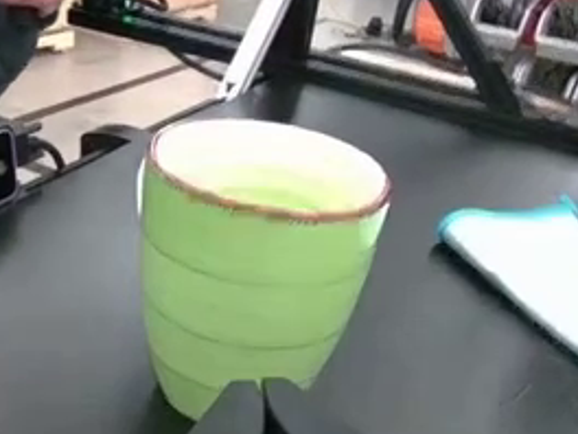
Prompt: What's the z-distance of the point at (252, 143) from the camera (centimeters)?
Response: 29.3 centimeters

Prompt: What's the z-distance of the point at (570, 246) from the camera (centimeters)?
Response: 45.4 centimeters

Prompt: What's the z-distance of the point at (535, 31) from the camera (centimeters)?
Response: 223.9 centimeters

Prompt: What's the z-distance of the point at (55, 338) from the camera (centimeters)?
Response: 31.5 centimeters

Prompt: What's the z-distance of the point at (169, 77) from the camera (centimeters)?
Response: 355.3 centimeters

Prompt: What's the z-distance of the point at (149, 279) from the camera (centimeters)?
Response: 26.0 centimeters

